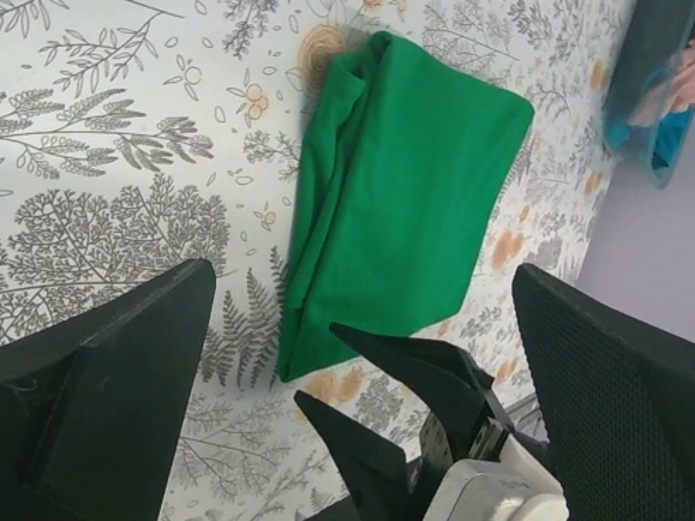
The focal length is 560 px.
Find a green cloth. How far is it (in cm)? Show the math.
Pixel: (413, 141)
Opposite edges: (326, 366), (442, 64)
Span in the image = √((442 − 326)² + (366 − 64)²) = 324 px
True span ≈ 21.4 cm
Distance from the camera = focal length × true span ÷ span in the image = 560 × 21.4 ÷ 324 = 37.0 cm
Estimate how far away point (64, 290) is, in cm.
22.8
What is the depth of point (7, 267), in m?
0.208
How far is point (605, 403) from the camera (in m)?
0.092
